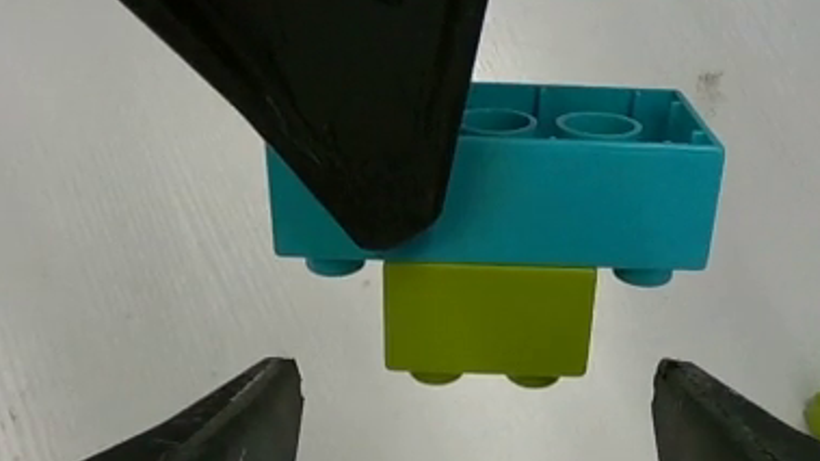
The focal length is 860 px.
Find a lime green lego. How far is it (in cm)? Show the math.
Pixel: (516, 321)
Edges: (386, 321), (589, 328)
Span in pixels = √((589 - 386)² + (328 - 321)²) = 203 px
True span ≈ 3.1 cm
Depth = focal length × true span / span in pixels = 860 × 3.1 / 203 = 13.1 cm
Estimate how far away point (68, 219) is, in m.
0.330
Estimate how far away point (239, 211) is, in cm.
34.0
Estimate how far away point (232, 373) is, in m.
0.325
